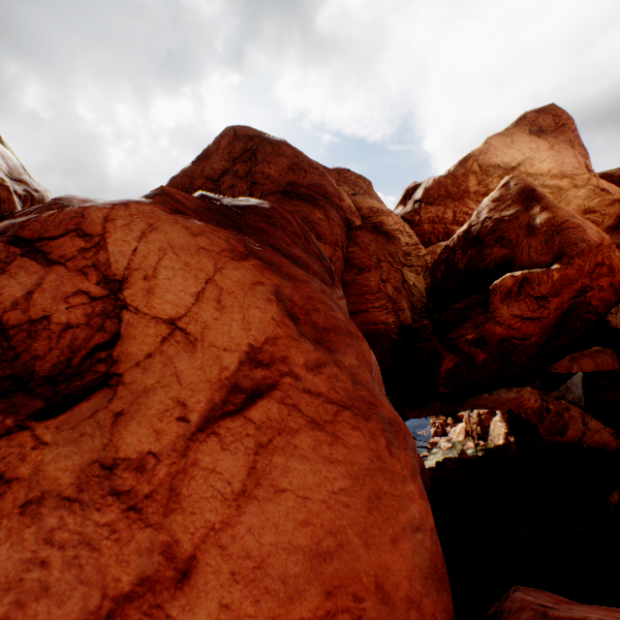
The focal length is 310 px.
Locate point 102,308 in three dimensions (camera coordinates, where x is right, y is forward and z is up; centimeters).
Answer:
(-481, 718, 3)

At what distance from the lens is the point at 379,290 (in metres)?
23.1

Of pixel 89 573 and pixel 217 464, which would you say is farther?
pixel 217 464

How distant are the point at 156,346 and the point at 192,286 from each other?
1.75 metres

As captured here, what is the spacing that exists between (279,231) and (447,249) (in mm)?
15365

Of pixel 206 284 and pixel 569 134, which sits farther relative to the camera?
pixel 569 134

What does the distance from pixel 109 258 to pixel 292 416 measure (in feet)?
19.4

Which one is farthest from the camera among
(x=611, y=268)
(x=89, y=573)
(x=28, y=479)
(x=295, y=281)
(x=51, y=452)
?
(x=611, y=268)

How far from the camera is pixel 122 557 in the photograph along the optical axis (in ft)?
14.7

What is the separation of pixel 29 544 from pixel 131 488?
49.8 inches

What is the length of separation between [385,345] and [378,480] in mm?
15723

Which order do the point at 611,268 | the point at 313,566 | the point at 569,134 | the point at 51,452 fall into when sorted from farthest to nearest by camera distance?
the point at 569,134
the point at 611,268
the point at 313,566
the point at 51,452

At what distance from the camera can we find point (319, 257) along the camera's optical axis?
14375 mm

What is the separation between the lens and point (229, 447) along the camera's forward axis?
5.96 meters

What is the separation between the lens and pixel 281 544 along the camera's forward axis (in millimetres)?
5457

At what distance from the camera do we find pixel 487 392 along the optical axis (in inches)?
821

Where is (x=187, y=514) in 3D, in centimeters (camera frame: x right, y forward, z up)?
(-201, 508, -336)

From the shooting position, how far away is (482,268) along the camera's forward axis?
20500mm

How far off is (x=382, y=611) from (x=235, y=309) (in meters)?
6.95

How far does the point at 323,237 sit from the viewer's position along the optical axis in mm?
21547

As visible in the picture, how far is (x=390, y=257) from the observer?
992 inches

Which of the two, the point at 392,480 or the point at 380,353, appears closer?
the point at 392,480

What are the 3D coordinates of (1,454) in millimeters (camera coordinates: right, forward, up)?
(-4938, 4961, -2318)
